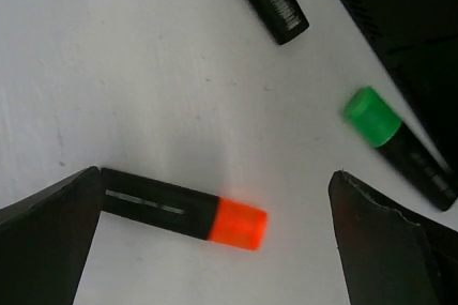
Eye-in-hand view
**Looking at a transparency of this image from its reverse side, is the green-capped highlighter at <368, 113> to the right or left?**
left

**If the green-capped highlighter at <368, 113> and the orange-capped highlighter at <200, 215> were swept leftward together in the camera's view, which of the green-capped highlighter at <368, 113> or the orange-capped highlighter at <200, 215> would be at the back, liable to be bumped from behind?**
the green-capped highlighter

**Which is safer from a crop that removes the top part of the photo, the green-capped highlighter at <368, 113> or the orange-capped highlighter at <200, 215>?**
the orange-capped highlighter

